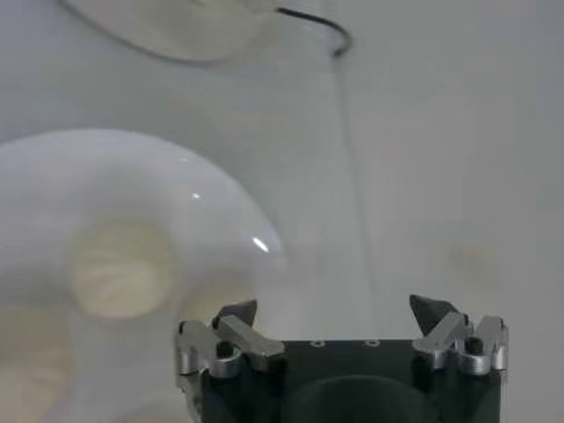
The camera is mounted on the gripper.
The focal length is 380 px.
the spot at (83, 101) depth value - 33.6 centimeters
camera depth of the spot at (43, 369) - 26.6 centimeters
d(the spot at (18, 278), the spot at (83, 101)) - 15.2 centimeters
